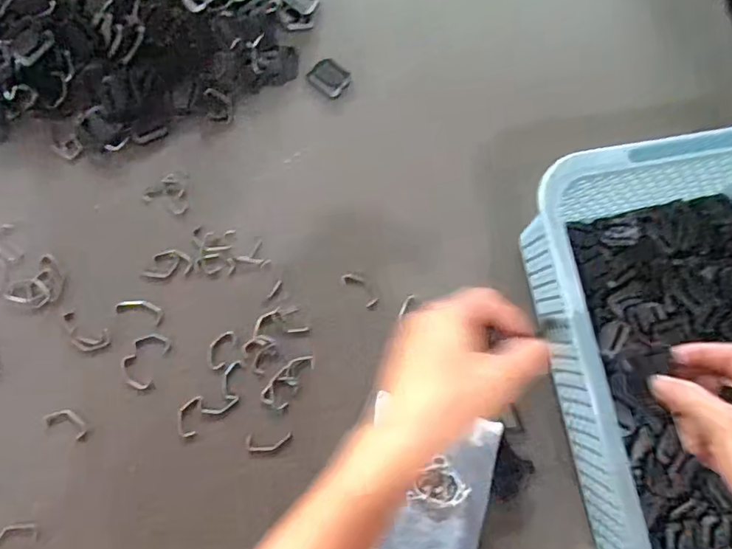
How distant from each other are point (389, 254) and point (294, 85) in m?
0.195

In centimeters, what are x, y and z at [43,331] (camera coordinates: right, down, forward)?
(-28.5, 5.0, 46.4)

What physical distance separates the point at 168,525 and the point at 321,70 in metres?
0.453

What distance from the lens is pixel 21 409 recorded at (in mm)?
449

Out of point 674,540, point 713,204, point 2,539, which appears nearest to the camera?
point 2,539

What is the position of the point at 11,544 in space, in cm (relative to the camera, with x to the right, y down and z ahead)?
(-29.6, 22.5, 43.7)

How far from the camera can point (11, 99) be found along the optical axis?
0.488m

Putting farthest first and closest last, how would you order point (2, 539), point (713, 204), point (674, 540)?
point (713, 204) → point (674, 540) → point (2, 539)

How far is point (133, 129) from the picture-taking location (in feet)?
1.663

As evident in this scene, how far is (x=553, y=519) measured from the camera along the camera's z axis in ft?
1.701

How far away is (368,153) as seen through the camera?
0.546 meters

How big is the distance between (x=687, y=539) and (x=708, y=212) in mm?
309

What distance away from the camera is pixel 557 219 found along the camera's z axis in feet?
1.448

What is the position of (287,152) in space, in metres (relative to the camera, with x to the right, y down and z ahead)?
(-0.077, -0.119, 0.525)

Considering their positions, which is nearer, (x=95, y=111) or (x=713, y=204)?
(x=95, y=111)

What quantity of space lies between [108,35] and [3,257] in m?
0.230

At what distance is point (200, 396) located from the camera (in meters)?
0.477

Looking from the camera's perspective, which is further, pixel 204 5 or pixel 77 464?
pixel 204 5

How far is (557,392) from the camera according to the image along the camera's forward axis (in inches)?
21.06

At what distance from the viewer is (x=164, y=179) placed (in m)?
0.511

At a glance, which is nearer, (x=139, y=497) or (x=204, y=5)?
(x=139, y=497)

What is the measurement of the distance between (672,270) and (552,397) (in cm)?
17.0

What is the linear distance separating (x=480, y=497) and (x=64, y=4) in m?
0.592
